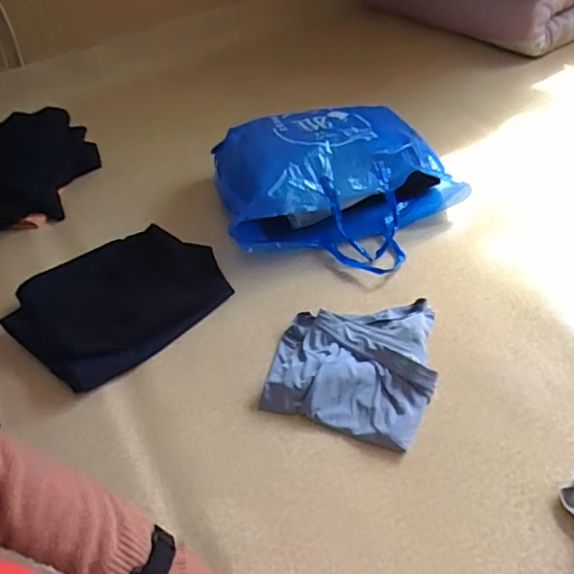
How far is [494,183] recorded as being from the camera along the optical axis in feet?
3.33

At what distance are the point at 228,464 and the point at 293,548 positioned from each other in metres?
0.14

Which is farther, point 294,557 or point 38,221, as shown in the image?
point 38,221

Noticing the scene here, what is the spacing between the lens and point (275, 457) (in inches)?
26.44

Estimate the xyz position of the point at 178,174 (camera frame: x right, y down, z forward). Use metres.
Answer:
(-0.334, -0.348, 1.652)

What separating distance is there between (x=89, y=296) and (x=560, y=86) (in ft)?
3.52

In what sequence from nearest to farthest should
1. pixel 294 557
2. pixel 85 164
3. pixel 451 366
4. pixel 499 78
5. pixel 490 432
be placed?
1. pixel 294 557
2. pixel 490 432
3. pixel 451 366
4. pixel 85 164
5. pixel 499 78

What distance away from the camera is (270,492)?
0.64 meters

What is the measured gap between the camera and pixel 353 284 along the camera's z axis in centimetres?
87.8

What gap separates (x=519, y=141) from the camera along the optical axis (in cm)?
107.3

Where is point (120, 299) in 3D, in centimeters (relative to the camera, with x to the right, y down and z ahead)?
(-25.9, 1.9, 82.8)

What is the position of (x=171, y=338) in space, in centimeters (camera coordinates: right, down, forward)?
(-17.7, 8.0, 81.7)

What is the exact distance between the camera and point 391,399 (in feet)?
2.25

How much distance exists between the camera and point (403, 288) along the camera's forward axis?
2.820 feet

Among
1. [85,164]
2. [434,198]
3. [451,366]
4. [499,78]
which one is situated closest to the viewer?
[451,366]

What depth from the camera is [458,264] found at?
0.89 m

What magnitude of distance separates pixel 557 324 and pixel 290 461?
43.7cm

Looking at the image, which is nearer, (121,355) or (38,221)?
(121,355)

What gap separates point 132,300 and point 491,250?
59.9 centimetres

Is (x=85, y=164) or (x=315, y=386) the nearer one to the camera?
(x=315, y=386)

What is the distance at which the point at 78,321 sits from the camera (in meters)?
0.80

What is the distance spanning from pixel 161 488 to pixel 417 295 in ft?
1.54

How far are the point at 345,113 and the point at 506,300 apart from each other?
490 millimetres
